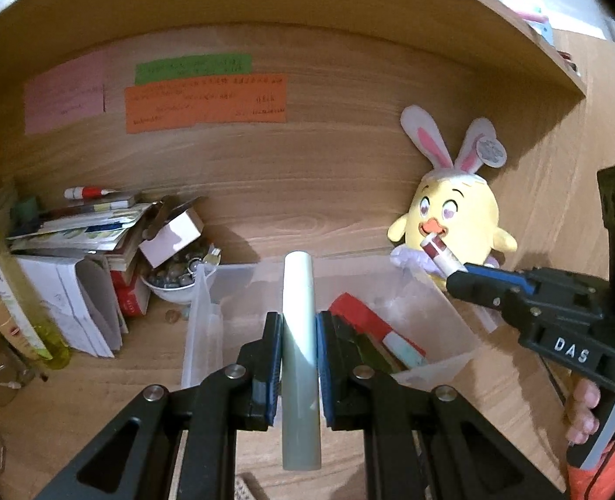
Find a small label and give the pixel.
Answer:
(248, 495)

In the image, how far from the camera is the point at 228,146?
31.2 centimetres

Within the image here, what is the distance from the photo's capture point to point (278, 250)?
416 mm

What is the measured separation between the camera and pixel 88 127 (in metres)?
0.231

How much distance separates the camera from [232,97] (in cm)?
28.1

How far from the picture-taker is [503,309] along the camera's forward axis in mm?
124

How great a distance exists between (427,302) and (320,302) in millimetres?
132

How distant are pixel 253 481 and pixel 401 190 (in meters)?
0.439

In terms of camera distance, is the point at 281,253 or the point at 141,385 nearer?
the point at 141,385

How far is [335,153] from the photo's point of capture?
35.8 cm

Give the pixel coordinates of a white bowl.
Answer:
[174, 287]

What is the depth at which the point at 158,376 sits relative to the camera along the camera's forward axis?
0.231 metres

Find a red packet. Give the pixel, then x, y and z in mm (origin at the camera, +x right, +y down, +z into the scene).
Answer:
(360, 315), at (61, 75, 298)

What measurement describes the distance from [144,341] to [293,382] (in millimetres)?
255

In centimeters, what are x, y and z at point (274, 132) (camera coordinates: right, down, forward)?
(-4.2, -15.1, 32.0)

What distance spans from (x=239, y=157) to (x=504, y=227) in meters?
0.407

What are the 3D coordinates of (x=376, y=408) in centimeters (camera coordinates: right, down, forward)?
(1.9, 4.3, 6.2)

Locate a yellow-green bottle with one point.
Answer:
[16, 302]

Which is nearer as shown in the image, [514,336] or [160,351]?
[160,351]

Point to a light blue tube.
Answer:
(403, 348)

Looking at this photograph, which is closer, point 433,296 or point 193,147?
point 433,296

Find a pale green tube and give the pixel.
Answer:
(299,355)

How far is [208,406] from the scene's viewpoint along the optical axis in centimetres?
6.2
